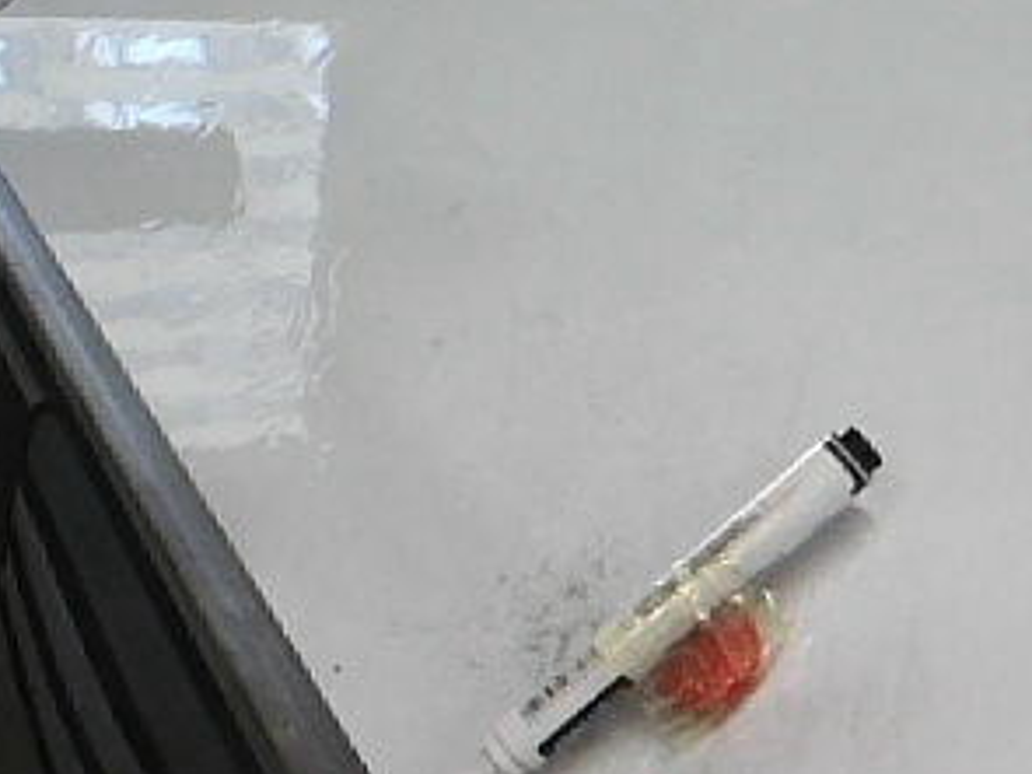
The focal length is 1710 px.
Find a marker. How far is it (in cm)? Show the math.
Pixel: (792, 506)
Edge pixels: (490, 766), (868, 443)
Span in pixels = sqrt((868 - 490)**2 + (766 - 443)**2) = 497 px
Physical span ~ 12.4 cm
Depth = focal length * physical span / span in pixels = 1710 * 12.4 / 497 = 42.7 cm
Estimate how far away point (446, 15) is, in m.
0.678
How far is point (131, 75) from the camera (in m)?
0.790
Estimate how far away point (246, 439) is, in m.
0.572
